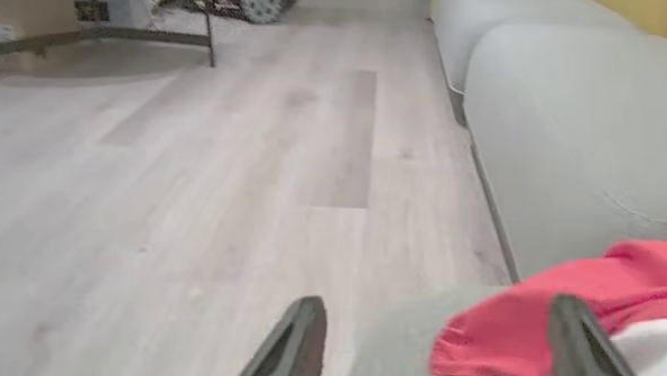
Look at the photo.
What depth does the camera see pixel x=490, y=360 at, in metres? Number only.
0.28
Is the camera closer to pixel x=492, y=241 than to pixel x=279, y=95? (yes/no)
Yes.
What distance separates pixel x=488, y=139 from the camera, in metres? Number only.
1.23
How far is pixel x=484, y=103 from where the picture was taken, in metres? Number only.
1.31
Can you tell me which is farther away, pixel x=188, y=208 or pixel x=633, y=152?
pixel x=188, y=208
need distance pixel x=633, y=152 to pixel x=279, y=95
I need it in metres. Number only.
1.50
